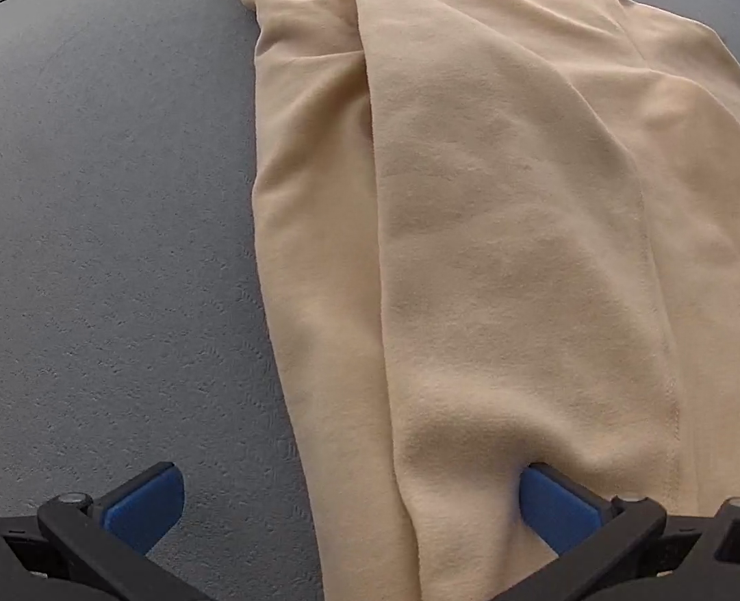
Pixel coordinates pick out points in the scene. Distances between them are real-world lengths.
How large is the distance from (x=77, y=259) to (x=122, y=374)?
0.062m

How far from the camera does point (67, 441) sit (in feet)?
0.506

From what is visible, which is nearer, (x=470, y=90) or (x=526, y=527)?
(x=526, y=527)

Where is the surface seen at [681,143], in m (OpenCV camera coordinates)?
(0.157, -0.082, 0.215)

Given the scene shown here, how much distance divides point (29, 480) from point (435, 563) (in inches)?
5.63

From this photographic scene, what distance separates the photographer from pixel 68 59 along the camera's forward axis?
270 millimetres

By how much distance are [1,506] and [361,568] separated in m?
0.134

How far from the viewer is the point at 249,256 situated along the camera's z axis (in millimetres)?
191

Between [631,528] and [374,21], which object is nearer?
[631,528]

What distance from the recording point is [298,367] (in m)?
0.154

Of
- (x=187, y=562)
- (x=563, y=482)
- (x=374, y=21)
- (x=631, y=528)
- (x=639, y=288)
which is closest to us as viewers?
(x=631, y=528)

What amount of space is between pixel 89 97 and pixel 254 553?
0.256 meters

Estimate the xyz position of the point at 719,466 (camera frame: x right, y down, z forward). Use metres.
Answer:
(0.130, 0.057, 0.149)

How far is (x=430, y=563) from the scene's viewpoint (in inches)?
4.90

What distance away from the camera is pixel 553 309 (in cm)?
15.8

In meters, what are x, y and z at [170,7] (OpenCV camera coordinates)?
(-0.134, -0.206, 0.293)

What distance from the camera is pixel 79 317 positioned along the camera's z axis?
0.178 meters

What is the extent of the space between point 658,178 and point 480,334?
0.453 feet

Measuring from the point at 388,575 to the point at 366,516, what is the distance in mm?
19

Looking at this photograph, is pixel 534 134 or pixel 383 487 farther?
pixel 534 134

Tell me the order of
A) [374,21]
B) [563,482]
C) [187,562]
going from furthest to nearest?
[374,21] → [187,562] → [563,482]

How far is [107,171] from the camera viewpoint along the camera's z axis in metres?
0.216

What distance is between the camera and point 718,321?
6.96 inches
